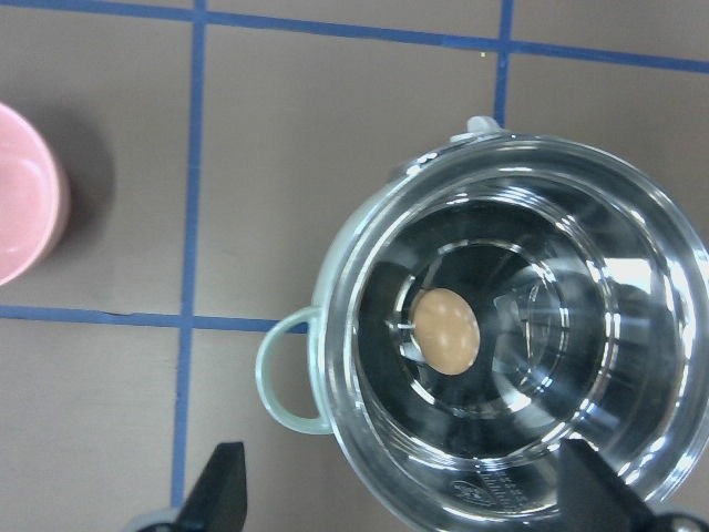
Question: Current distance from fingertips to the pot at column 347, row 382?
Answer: 11.8 centimetres

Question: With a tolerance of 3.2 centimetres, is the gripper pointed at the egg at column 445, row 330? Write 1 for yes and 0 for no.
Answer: 0

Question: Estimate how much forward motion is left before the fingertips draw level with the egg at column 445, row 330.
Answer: 17.5 centimetres

